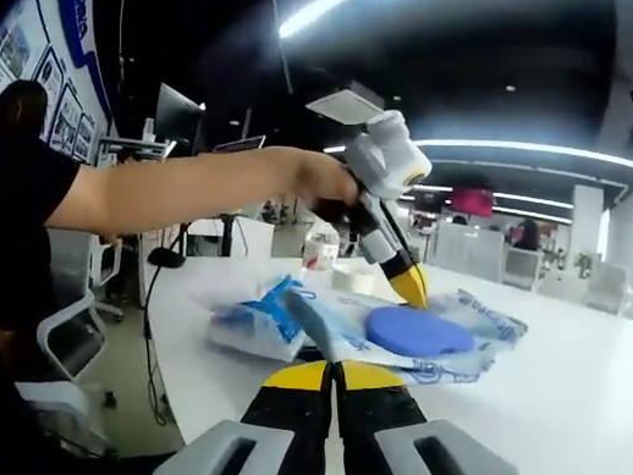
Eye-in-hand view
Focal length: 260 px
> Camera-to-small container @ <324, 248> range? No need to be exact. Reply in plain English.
Depth: 0.5 m.
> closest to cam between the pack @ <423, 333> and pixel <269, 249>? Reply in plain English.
The closer one is the pack @ <423, 333>.
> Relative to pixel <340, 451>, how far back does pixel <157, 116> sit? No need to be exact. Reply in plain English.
Close to 1.1 m.
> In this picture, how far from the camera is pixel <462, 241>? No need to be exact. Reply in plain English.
Estimated at 1.5 m.
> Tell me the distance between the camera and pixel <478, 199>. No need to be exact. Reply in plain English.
Close to 3.0 m.
